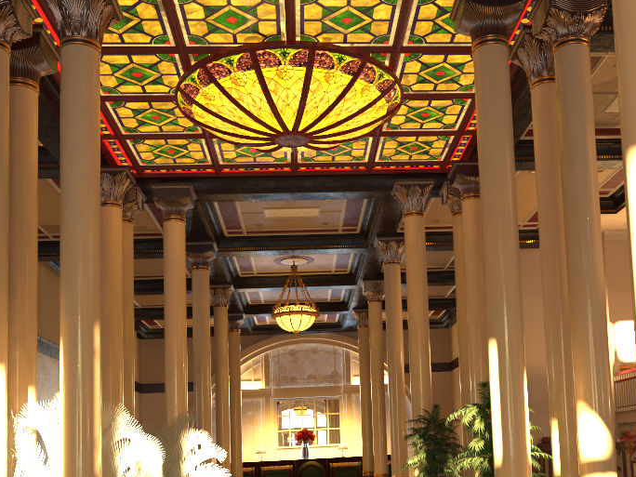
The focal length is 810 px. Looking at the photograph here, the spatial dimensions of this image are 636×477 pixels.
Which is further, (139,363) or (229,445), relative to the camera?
(139,363)

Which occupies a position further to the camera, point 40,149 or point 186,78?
point 40,149

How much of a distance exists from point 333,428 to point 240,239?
12888mm

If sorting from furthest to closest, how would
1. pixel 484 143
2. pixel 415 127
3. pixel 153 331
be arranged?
pixel 153 331, pixel 415 127, pixel 484 143

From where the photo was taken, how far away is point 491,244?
7715 mm

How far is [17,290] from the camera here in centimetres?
831

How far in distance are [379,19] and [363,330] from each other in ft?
53.0

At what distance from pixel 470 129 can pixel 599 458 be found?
6.44 m

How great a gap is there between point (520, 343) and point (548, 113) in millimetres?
2802

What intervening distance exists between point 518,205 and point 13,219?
10.5m

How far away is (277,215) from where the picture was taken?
53.6 feet

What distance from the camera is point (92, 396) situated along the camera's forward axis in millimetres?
7284

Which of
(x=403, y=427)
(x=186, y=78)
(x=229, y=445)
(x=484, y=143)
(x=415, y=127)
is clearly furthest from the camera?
(x=229, y=445)

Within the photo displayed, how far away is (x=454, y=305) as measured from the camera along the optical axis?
82.8 feet

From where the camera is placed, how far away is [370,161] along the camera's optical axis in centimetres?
1349

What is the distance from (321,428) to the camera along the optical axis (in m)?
28.5

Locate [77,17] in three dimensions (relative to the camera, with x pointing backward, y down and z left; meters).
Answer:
(-8.14, -1.99, 2.23)

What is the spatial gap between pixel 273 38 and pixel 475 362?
559 centimetres

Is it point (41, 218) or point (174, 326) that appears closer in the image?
point (174, 326)

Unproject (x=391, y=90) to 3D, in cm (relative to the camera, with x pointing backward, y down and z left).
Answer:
(-1078, -186, -94)

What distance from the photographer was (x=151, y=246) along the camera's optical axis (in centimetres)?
1770

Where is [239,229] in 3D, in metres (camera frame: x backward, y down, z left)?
(-17.22, -0.16, 1.62)

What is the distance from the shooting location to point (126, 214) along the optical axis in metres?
13.5
